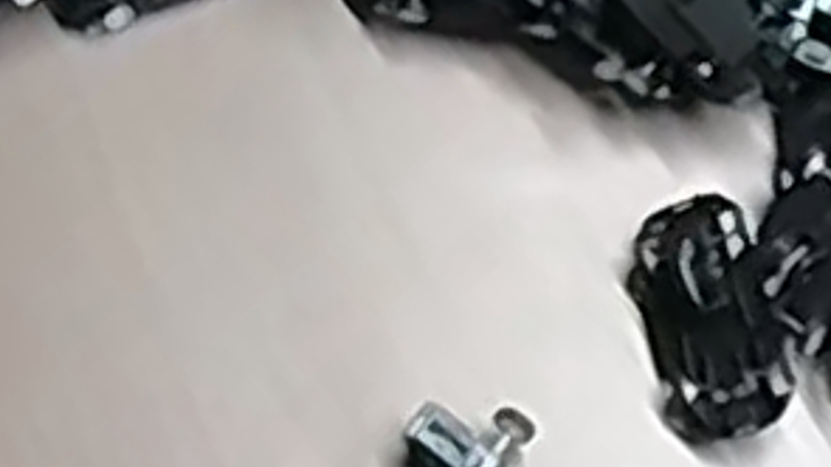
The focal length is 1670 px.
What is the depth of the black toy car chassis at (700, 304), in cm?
43.6
